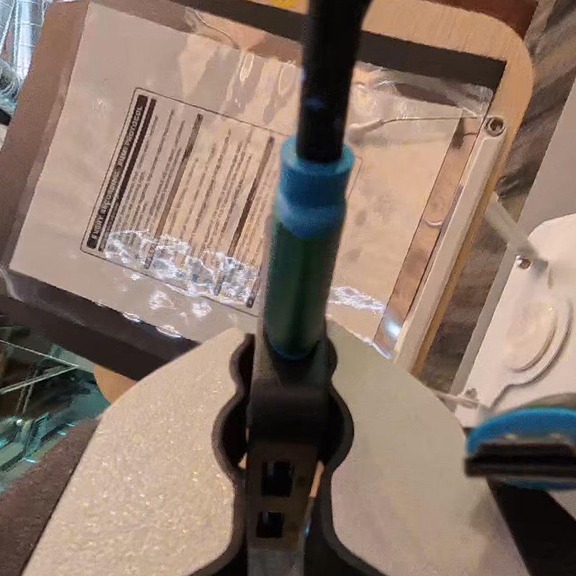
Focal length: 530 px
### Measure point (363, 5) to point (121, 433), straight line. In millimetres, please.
Roughly 71 millimetres

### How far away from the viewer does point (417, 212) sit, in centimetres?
Roughly 36.4 centimetres

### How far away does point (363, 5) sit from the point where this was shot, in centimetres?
Roughly 6.6 centimetres

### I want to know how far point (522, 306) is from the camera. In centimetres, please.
Roughly 48.6 centimetres

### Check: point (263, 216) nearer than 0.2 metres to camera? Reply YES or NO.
NO

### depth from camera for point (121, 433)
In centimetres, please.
Roughly 8.9 centimetres

